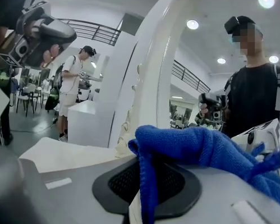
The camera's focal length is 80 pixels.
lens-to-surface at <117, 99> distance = 42.7 in
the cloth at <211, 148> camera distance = 2.5 in
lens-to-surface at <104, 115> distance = 42.4 in
